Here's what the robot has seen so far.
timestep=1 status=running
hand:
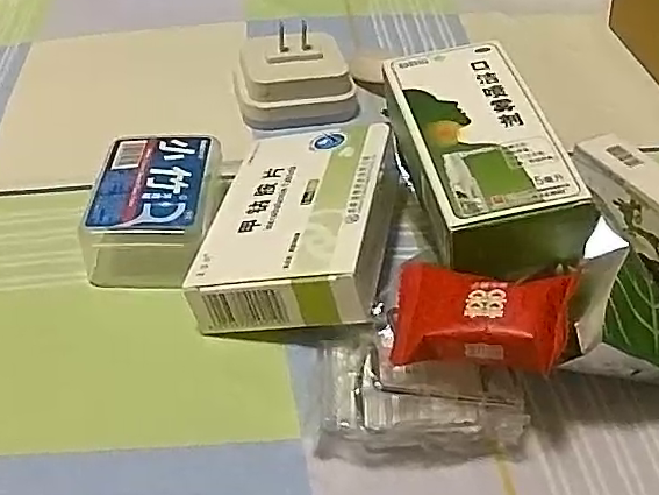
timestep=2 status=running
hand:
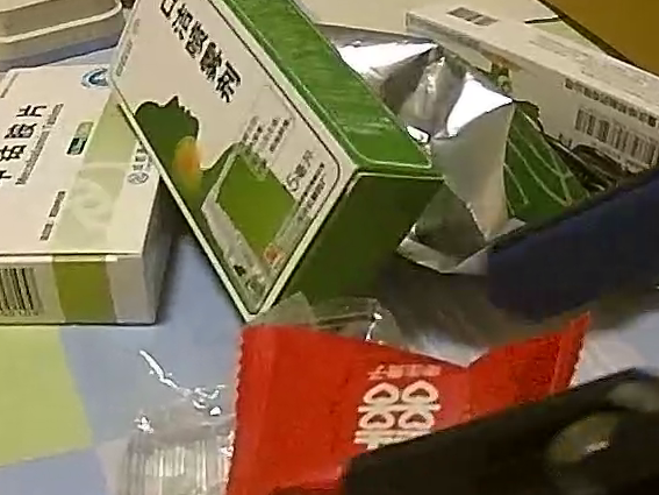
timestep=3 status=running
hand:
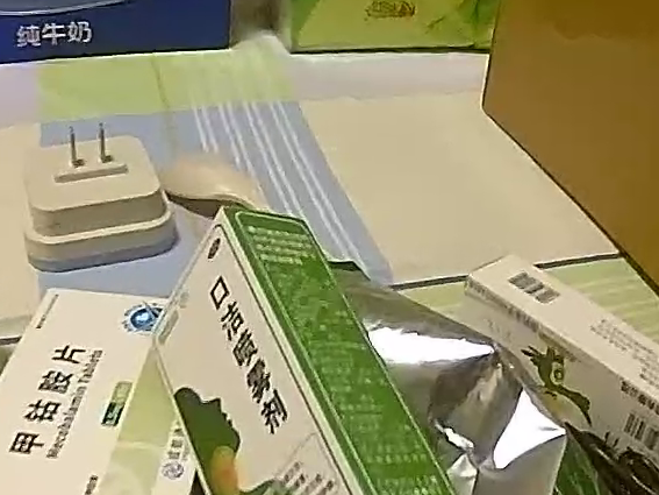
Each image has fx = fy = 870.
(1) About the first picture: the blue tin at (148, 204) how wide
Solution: Edge to edge, the blue tin at (148, 204) spans 0.056 m.
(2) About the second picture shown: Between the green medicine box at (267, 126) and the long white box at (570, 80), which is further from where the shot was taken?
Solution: Given the long white box at (570, 80) and the green medicine box at (267, 126), the farther one from the lens is the long white box.
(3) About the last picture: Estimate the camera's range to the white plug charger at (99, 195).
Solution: The estimated depth of the white plug charger at (99, 195) from the camera is 0.344 m.
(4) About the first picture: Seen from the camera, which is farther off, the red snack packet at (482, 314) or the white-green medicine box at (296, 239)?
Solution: Comparing the white-green medicine box at (296, 239) and the red snack packet at (482, 314), the more distant object is the white-green medicine box.
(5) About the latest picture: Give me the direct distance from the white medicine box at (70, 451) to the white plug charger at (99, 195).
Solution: The distance from the white medicine box at (70, 451) to the white plug charger at (99, 195) is 0.137 m.
